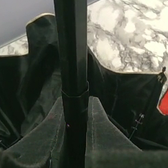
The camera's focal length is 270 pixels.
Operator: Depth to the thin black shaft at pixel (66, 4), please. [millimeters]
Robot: 66
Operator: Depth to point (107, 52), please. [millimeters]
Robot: 681
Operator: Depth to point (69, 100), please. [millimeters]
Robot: 95
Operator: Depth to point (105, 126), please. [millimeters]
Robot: 101
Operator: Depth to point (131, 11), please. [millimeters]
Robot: 756
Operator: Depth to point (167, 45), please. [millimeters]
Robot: 653
